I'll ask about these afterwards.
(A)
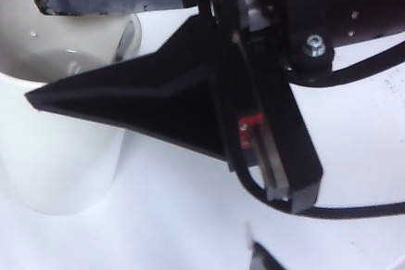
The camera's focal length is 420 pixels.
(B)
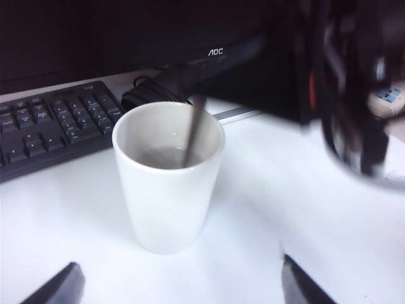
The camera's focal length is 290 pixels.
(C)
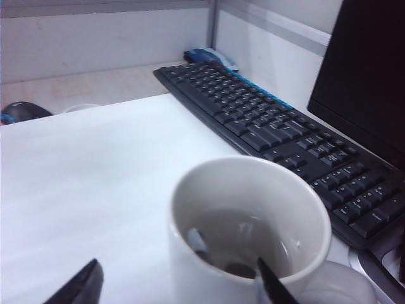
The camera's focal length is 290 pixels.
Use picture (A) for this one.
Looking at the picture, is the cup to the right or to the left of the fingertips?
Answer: left
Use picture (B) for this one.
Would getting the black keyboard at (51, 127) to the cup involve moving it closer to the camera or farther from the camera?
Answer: closer
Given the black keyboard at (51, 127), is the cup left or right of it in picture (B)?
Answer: right
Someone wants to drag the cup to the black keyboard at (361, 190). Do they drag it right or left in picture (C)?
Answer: right
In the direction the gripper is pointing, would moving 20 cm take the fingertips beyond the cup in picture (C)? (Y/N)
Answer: Y
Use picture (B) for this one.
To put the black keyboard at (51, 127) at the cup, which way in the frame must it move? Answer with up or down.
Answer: down
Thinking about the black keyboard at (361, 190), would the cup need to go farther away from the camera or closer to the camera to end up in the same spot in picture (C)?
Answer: farther
